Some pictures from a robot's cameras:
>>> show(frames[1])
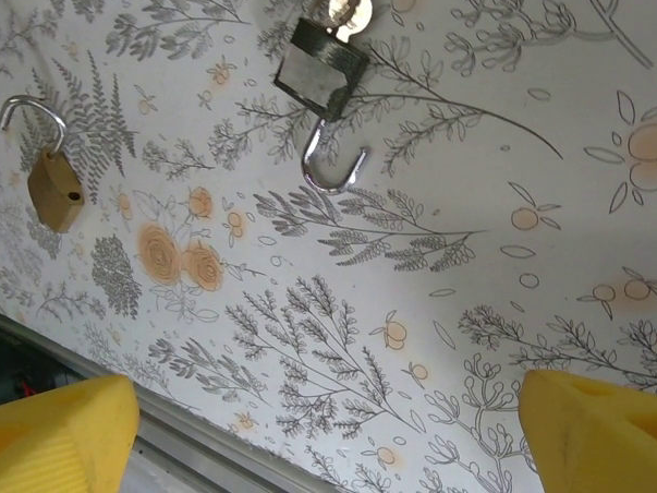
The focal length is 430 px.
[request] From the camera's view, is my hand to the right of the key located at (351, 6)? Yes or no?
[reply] No
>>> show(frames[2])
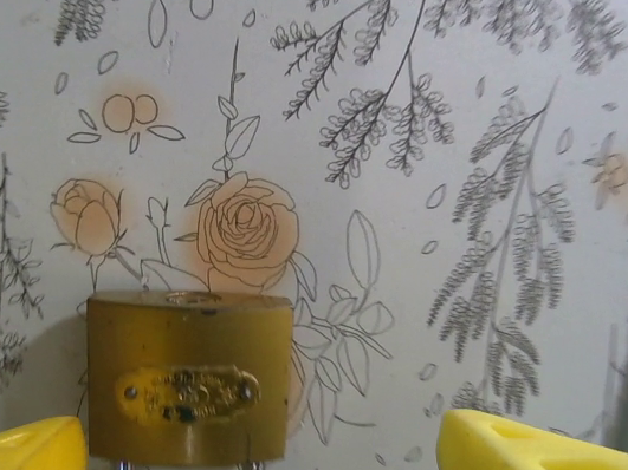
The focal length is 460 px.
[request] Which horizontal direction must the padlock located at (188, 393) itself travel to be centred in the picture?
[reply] Right
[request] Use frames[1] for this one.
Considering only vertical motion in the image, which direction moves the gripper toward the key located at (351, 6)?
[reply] Up
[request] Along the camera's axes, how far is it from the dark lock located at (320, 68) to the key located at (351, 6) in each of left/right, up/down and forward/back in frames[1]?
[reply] 12 millimeters to the right; 23 millimeters up; 2 millimeters back
